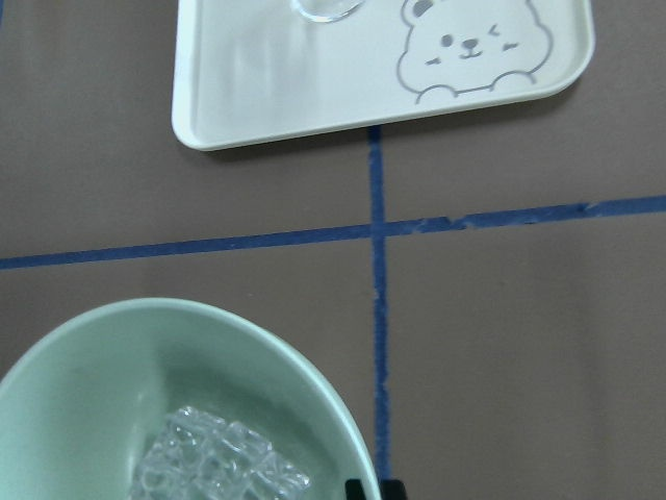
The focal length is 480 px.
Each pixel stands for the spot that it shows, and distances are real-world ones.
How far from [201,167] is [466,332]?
0.245 metres

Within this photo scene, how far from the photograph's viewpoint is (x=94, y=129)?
43.9 centimetres

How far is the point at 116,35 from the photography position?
0.451 meters

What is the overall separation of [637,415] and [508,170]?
0.165m

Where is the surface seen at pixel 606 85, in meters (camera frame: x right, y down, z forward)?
(0.176, -0.105, 0.311)

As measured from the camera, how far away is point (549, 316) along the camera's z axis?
298 millimetres

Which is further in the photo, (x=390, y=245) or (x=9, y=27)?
(x=9, y=27)

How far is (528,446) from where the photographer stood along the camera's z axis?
0.950 ft

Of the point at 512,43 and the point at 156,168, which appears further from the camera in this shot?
the point at 156,168

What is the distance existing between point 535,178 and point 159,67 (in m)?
0.329

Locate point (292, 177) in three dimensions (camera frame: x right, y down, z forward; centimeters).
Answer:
(-3.2, -5.4, 36.9)

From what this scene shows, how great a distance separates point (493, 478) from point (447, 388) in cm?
5.8

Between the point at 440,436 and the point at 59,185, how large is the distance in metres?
0.389

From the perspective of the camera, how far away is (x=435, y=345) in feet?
1.036

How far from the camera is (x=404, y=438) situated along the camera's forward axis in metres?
0.312

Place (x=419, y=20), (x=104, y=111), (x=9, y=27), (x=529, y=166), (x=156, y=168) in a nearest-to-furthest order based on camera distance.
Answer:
(x=529, y=166) < (x=419, y=20) < (x=156, y=168) < (x=104, y=111) < (x=9, y=27)

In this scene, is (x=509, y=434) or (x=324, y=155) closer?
(x=509, y=434)

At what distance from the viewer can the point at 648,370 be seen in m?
0.278

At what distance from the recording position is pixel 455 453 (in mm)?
301

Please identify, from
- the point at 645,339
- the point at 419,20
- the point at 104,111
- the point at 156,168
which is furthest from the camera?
the point at 104,111

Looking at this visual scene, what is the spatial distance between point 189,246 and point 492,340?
0.239m

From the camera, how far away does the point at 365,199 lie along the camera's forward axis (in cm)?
34.7

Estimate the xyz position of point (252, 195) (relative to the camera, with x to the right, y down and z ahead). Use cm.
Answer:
(-6.4, -4.2, 37.7)
